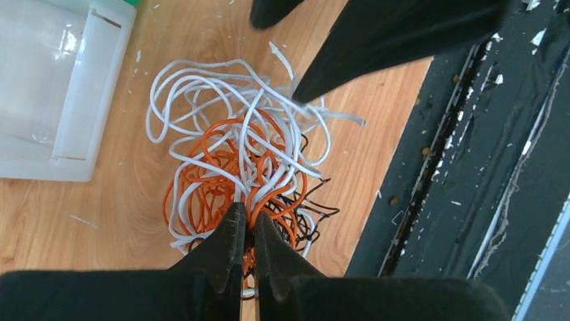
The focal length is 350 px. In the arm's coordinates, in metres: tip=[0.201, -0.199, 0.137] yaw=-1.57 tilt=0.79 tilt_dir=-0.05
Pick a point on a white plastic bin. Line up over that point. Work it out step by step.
White plastic bin: at (13, 35)
Going straight down, the gripper lands at: (243, 180)
Gap right in the image ≈ -0.166 m
Gap up in the image ≈ 0.102 m
Image right, in the arm's axes = (cos(yaw), sin(yaw)) = (cos(-1.57), sin(-1.57)) = (0.001, -1.000)
Image up, in the arm's axes = (-sin(yaw), cos(yaw)) = (1.000, 0.001)
Move = gap right × image right + gap up × image up = -0.166 × (0.001, -1.000) + 0.102 × (1.000, 0.001) = (0.102, 0.166) m
Target = tip + move = (0.201, -0.199) + (0.102, 0.166) = (0.303, -0.033) m
Distance to move = √(0.102² + 0.166²) = 0.195 m
Lined up before moving (within 0.02 m)? 0.195 ≥ 0.02, so no
